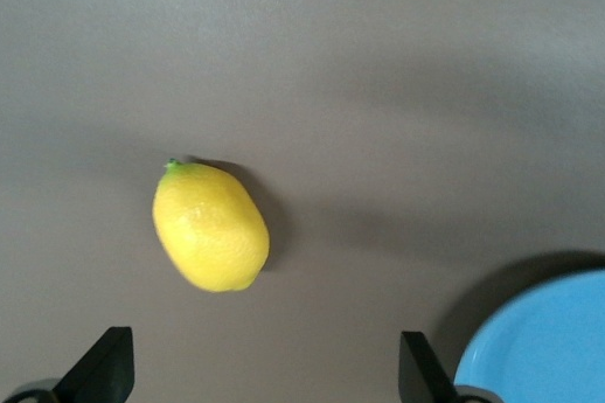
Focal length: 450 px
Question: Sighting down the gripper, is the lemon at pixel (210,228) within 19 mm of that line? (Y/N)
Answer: N

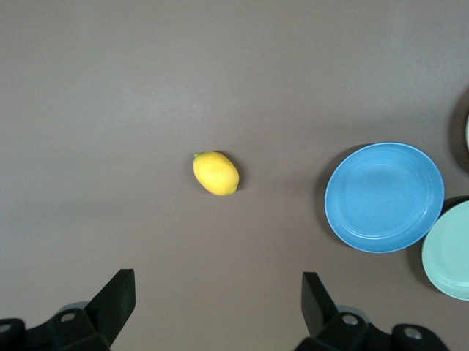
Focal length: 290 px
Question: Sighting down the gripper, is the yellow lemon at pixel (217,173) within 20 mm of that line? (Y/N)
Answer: N

